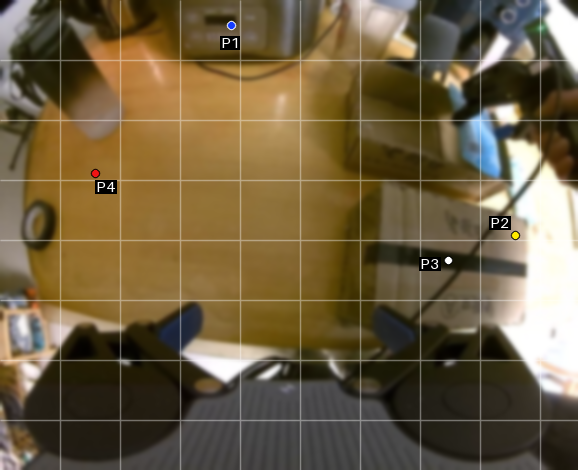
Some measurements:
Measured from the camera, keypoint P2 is 233 mm away.
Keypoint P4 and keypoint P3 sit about 436 mm from each other.
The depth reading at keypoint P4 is 292 mm.
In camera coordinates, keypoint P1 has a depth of 234 mm.
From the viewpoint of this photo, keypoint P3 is 220 mm away.
